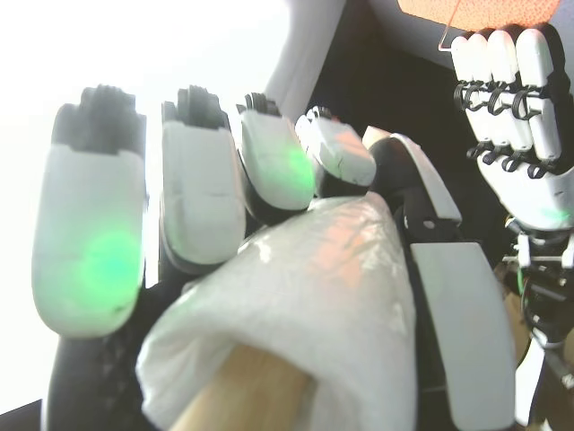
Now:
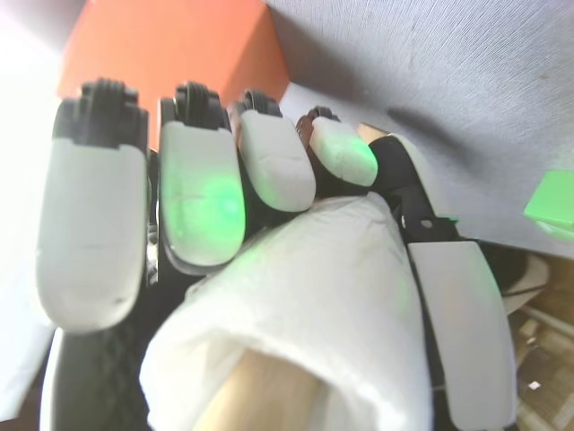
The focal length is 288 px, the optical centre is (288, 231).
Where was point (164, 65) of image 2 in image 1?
out of view
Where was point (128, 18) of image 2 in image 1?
out of view
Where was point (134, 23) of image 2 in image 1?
out of view
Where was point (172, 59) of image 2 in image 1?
out of view
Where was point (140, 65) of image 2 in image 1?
out of view
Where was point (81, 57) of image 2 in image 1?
out of view
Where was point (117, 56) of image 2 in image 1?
out of view
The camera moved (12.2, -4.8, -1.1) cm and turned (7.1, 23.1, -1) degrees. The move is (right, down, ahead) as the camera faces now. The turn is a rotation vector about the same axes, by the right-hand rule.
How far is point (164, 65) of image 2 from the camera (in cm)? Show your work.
In image 1: out of view, so can't triangulate
Depth ≈ 15.2 cm
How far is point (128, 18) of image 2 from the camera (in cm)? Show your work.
In image 1: out of view, so can't triangulate
Depth ≈ 14.7 cm
